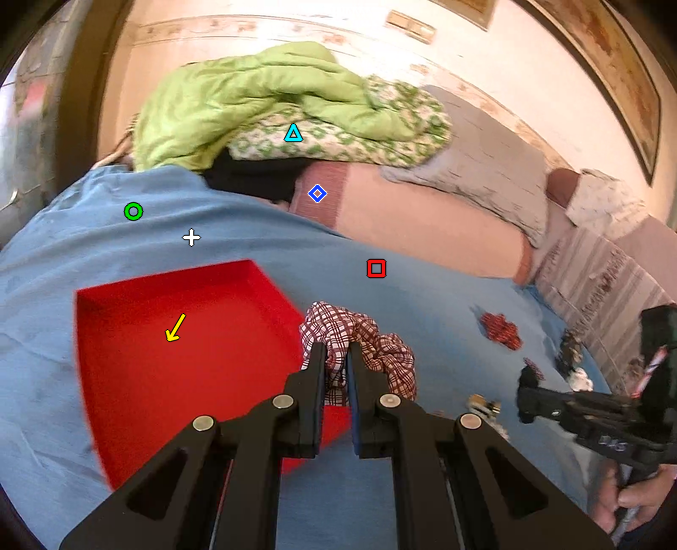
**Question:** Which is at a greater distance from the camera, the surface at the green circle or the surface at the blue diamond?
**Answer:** The surface at the blue diamond

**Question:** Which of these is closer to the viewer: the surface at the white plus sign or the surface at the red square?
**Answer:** The surface at the white plus sign

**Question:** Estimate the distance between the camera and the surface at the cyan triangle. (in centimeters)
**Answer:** 53.1 centimetres

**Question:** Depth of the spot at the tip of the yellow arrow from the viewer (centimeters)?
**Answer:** 22.0 centimetres

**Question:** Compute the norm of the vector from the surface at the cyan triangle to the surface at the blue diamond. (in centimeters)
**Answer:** 16.3 centimetres

